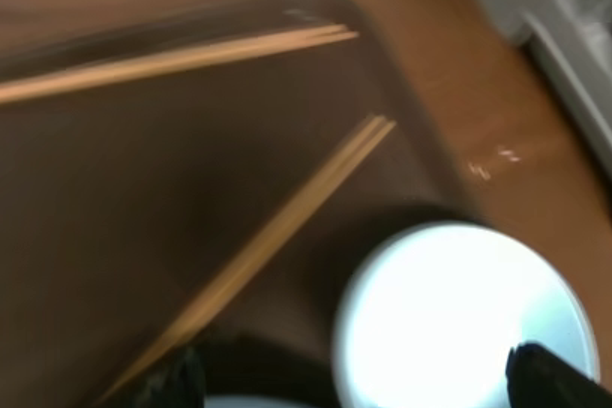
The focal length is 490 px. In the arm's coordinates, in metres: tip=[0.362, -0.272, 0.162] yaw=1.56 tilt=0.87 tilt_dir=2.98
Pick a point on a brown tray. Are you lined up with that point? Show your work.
Brown tray: pixel (69, 203)
Spot straight below the gripper: (294, 390)
Offset right in the picture ≈ -0.127 m
Offset up in the picture ≈ 0.093 m
Picture right, in the arm's axes = (cos(yaw), sin(yaw)) = (cos(1.56), sin(1.56)) = (0.011, 1.000)
Picture up, in the arm's axes = (-sin(yaw), cos(yaw)) = (-1.000, 0.011)
Move = offset right × picture right + offset up × picture up = -0.127 × (0.011, 1.000) + 0.093 × (-1.000, 0.011) = (-0.094, -0.126) m
Goal = tip + move = (0.362, -0.272) + (-0.094, -0.126) = (0.268, -0.398) m
Length of the move = √((-0.094)² + (-0.126)²) = 0.157 m
Lined up (within 0.02 m)? 0.157 ≥ 0.02, so no
